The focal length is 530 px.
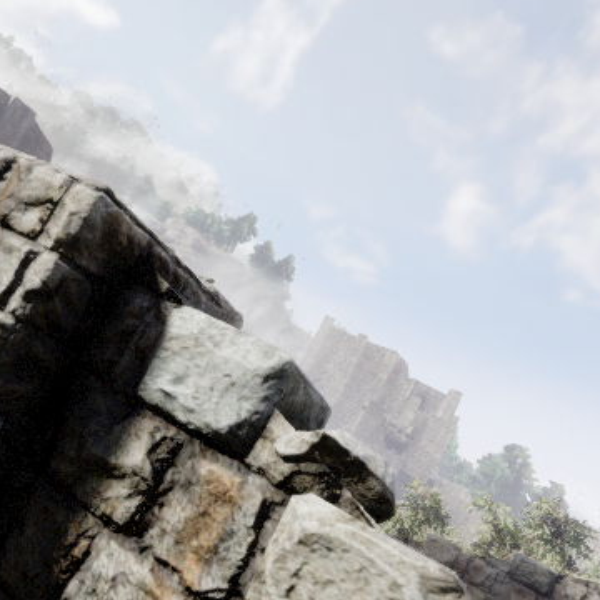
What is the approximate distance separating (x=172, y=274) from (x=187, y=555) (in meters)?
1.44

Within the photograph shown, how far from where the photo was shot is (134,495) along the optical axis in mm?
2054

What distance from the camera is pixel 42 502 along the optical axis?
2.15m

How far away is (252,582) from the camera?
1804mm

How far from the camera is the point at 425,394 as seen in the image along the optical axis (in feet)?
254

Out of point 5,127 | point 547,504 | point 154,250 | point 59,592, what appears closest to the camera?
point 59,592

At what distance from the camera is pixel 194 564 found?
74.2 inches

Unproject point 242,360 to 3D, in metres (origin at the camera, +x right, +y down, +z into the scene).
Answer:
(-0.24, 0.25, 2.11)

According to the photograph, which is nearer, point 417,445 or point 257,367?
point 257,367

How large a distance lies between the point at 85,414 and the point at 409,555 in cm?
146

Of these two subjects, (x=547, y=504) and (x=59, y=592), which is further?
(x=547, y=504)

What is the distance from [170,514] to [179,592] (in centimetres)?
28

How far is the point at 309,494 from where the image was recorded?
6.12 ft

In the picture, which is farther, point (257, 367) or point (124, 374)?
point (124, 374)

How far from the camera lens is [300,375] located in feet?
7.07

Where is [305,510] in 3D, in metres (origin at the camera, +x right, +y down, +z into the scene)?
(0.02, 0.74, 1.81)

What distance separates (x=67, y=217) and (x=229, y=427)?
1.12 m

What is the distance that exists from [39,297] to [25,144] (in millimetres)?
29724

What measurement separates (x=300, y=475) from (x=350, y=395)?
67.7 meters

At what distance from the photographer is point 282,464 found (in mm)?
1948

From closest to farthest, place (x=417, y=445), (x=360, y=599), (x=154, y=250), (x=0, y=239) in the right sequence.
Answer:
1. (x=360, y=599)
2. (x=0, y=239)
3. (x=154, y=250)
4. (x=417, y=445)

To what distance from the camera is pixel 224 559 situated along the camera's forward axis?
186 cm

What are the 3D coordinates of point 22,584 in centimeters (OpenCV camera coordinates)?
(-114, 117, 203)
